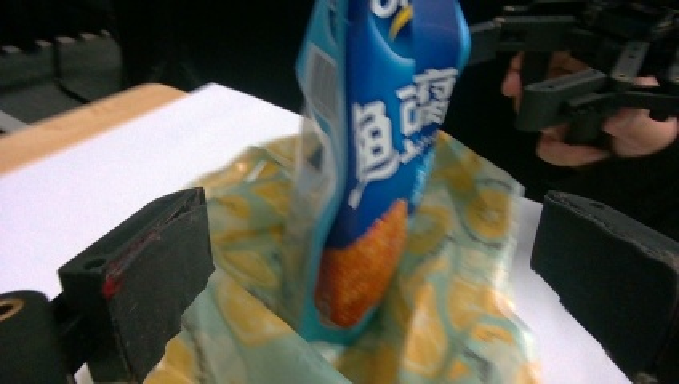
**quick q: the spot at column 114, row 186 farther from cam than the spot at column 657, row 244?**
yes

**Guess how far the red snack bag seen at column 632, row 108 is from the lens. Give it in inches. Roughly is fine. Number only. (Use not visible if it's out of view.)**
not visible

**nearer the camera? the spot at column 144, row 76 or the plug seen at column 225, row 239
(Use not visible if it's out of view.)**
not visible

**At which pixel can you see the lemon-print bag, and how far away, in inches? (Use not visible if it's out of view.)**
column 447, row 304, 8 inches

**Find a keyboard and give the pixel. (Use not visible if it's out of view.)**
not visible

